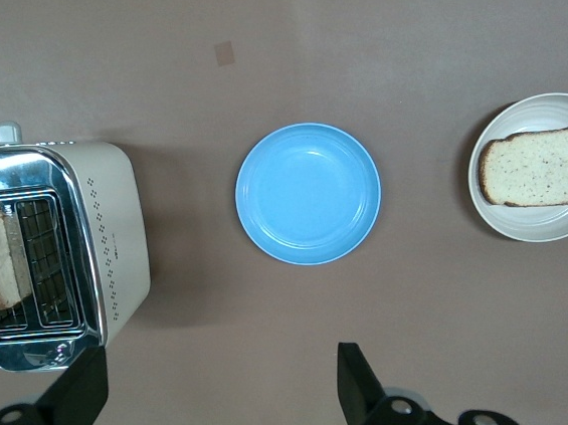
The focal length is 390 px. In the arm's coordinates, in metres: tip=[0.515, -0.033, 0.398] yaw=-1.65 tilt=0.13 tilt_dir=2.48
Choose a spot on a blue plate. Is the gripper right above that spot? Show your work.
Blue plate: at (308, 192)
Spot straight below the gripper: (261, 193)
Error right in the picture ≈ 0.066 m
Error up in the picture ≈ 0.001 m
Picture right, in the arm's axes = (cos(yaw), sin(yaw)) = (cos(-1.65), sin(-1.65)) = (-0.079, -0.997)
Picture up, in the arm's axes = (-sin(yaw), cos(yaw)) = (0.997, -0.079)
Move = error right × picture right + error up × picture up = 0.066 × (-0.079, -0.997) + 0.001 × (0.997, -0.079) = (-0.004, -0.066) m
Target = tip + move = (0.515, -0.033) + (-0.004, -0.066) = (0.511, -0.099) m
Length of the move = √((-0.004)² + (-0.066)²) = 0.066 m
Lined up (within 0.02 m)? 0.066 ≥ 0.02, so no
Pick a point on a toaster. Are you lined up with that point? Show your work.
Toaster: at (68, 195)
Spot straight below the gripper: (261, 193)
Error right in the picture ≈ -0.188 m
Error up in the picture ≈ 0.030 m
Picture right, in the arm's axes = (cos(yaw), sin(yaw)) = (cos(-1.65), sin(-1.65)) = (-0.079, -0.997)
Picture up, in the arm's axes = (-sin(yaw), cos(yaw)) = (0.997, -0.079)
Move = error right × picture right + error up × picture up = -0.188 × (-0.079, -0.997) + 0.030 × (0.997, -0.079) = (0.045, 0.185) m
Target = tip + move = (0.515, -0.033) + (0.045, 0.185) = (0.560, 0.152) m
Length of the move = √(0.045² + 0.185²) = 0.190 m
Lined up (within 0.02 m)? 0.190 ≥ 0.02, so no
